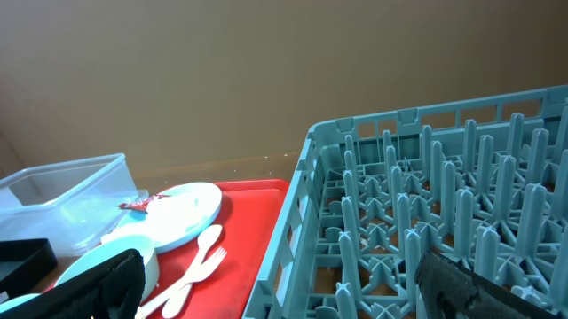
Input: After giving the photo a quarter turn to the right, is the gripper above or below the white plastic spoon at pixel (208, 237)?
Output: below
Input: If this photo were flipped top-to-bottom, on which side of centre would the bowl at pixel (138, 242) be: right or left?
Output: left
